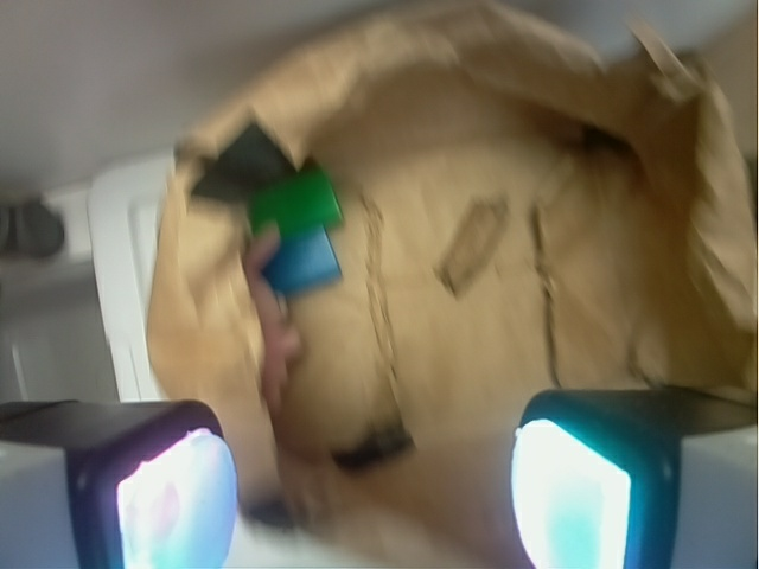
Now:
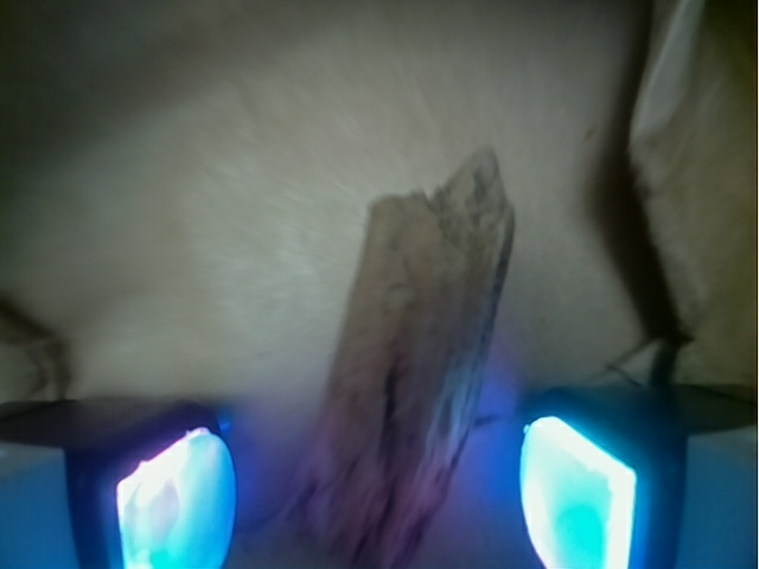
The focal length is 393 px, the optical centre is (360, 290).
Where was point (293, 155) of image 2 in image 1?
[456, 180]
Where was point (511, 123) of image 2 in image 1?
[516, 188]
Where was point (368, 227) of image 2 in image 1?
[471, 205]
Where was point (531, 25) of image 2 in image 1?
[531, 161]
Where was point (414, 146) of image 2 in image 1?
[488, 187]
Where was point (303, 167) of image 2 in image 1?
[457, 184]
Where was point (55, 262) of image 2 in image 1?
[382, 190]
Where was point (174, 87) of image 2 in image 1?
[429, 152]
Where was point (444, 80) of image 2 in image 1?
[501, 171]
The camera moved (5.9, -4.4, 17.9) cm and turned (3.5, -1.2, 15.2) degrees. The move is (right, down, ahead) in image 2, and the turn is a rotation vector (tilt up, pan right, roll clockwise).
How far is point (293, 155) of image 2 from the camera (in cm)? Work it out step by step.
Match in image 1: (456, 180)
Lens distortion: small
Without the rotation = (456, 180) rotated by (-3.5, 1.2, -15.2) degrees = (434, 183)
Parallax in x = 434 - 293 = 141 px
Pixels from centre = 434 - 360 = 74 px
Depth = (focal length · move right - pixels from centre · move ahead) / parallax = (393 · 5.9 - 74 · 17.9) / 141 = (2318.7 - 1324.6) / 141 = 994.1 / 141 = 7.1 cm
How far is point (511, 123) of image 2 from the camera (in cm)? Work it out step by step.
Match in image 1: (516, 188)
Lens distortion: small
Without the rotation = (516, 188) rotated by (-3.5, 1.2, -15.2) degrees = (494, 174)
Parallax in y = 174 - 123 = 51 px
Pixels from centre = 174 - 290 = -116 px
Depth = (focal length · move down - pixels from centre · move ahead) / parallax = (393 · (-4.4) - (-116) · 17.9) / 51 = (-1729.2 - (-2076.4)) / 51 = 347.2 / 51 = 6.8 cm
